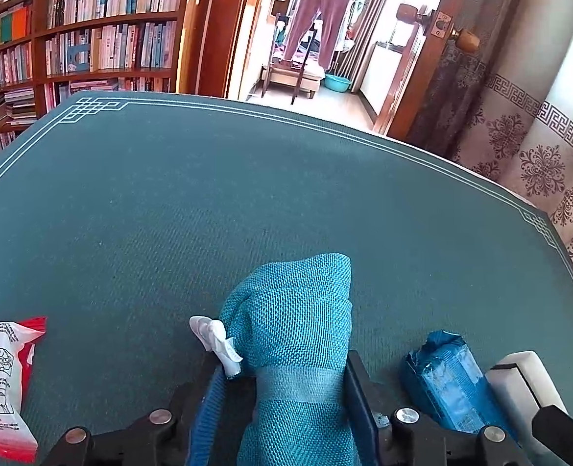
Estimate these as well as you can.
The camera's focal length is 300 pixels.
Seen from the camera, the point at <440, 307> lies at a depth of 183 mm.
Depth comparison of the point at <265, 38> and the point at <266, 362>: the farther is the point at <265, 38>.
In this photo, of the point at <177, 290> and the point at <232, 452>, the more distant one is the point at <177, 290>.
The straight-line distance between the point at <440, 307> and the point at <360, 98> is 3994 mm.
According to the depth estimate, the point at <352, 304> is 169 mm from the camera.
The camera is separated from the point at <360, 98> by 3624 mm.
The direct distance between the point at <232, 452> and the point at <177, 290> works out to 86 mm.
